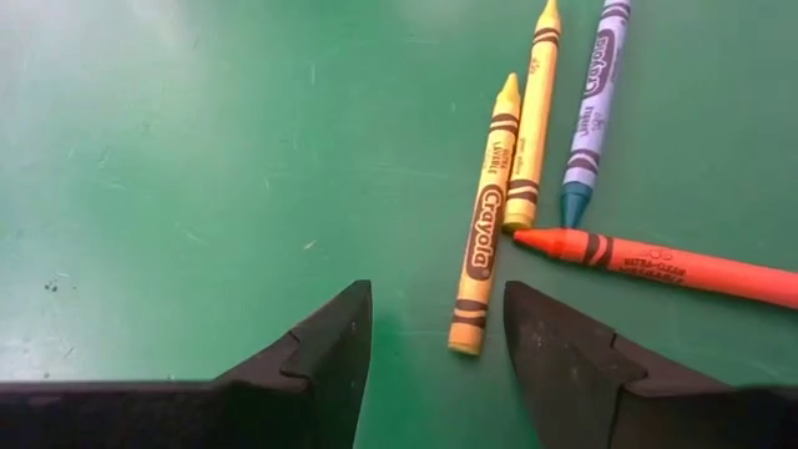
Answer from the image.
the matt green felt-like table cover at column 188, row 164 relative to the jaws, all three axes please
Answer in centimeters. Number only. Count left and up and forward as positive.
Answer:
9.0, 2.7, 5.3
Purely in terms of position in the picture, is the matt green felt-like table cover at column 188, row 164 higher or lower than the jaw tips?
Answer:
higher
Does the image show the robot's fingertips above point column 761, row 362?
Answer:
yes
